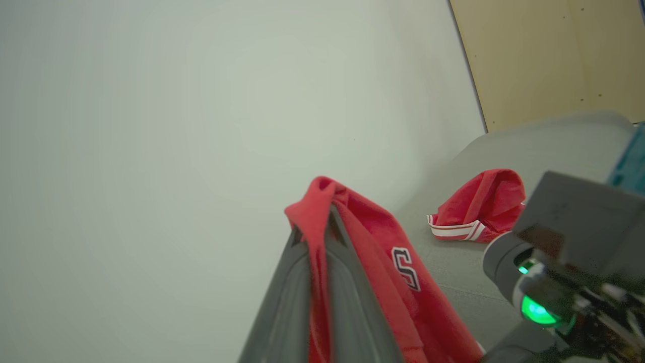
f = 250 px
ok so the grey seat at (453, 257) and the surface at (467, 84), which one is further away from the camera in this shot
Farther: the surface at (467, 84)
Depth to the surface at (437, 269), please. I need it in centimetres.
Somewhere near 47.9 centimetres.
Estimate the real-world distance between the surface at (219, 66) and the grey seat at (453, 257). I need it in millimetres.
My estimate is 763 millimetres.
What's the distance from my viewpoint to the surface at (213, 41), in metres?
Around 0.700 metres.
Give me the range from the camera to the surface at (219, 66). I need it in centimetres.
Estimated at 70.5 centimetres.
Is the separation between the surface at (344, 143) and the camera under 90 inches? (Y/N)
Y
